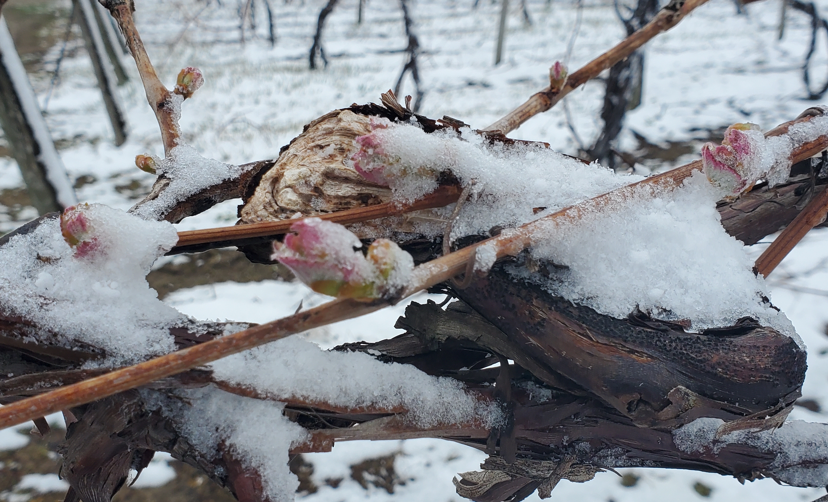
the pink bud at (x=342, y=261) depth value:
0.10 m
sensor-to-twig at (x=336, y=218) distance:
0.14 m
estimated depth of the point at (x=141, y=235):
0.14 m
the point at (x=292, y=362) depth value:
0.14 m
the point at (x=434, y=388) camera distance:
0.16 m
